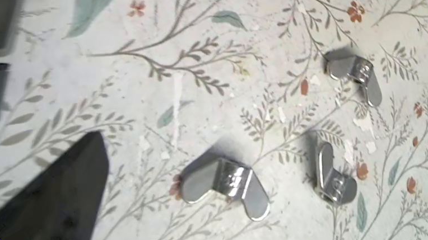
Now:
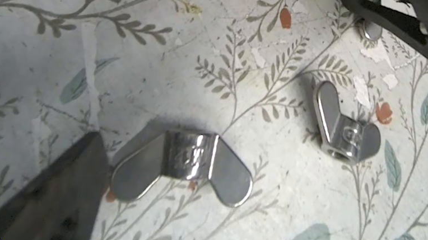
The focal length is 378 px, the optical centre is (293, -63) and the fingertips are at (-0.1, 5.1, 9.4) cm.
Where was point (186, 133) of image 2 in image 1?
[231, 163]
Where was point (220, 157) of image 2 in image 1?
[251, 184]
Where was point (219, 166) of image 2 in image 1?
[250, 191]
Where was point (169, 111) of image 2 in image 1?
[220, 144]
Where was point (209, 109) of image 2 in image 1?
[245, 147]
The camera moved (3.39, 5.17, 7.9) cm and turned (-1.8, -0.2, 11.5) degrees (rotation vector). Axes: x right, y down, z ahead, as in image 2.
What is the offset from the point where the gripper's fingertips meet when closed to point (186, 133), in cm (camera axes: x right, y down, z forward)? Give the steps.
Match in image 1: (231, 163)
Lens distortion: small
Without the rotation = (231, 163) rotated by (1.8, 0.2, -11.5) degrees = (278, 155)
Parallax in x = 278 − 186 = 92 px
Pixels from centre = 278 − 293 = -15 px
Depth = (focal length × move right − pixels from centre × move ahead) / parallax = (378 × 3.39 − (-15) × 7.9) / 92 = (1281.42 − (-118.5)) / 92 = 1399.92 / 92 = 15.2 cm
Right of the camera ≈ -4.3 cm
Down from the camera ≈ 7.4 cm
From the fingertips = (right, down, depth) − fingertips = (-4.3, 7.4, 15.2) − (-0.1, 5.1, 9.4) = (-4.2, 2.3, 5.8) cm
If I closed now, would that point be between the fingertips? no
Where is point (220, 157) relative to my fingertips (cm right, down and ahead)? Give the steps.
Match in image 1: (251, 184)
Lens distortion: small
Without the rotation = (251, 184) rotated by (1.8, 0.2, -11.5) degrees = (301, 171)
Parallax in x = 301 − 220 = 81 px
Pixels from centre = 301 − 293 = 8 px
Depth = (focal length × move right − pixels from centre × move ahead) / parallax = (378 × 3.39 − 8 × 7.9) / 81 = (1281.42 − 63.2) / 81 = 1218.22 / 81 = 15.0 cm
Right of the camera ≈ -2.9 cm
Down from the camera ≈ 8.1 cm
From the fingertips = (right, down, depth) − fingertips = (-2.9, 8.1, 15.0) − (-0.1, 5.1, 9.4) = (-2.8, 3.0, 5.6) cm
If I closed now, would that point be between the fingertips? no
